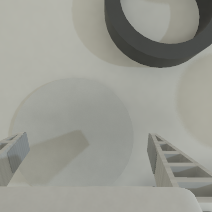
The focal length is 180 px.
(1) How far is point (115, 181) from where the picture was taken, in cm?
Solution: 14.9 cm
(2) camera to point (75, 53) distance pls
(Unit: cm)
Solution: 15.6 cm
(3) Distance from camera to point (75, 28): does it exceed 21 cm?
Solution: no
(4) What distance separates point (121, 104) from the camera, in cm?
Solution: 14.9 cm
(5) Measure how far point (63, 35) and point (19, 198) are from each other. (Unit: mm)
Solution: 141 mm
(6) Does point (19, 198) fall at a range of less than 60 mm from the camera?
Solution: yes
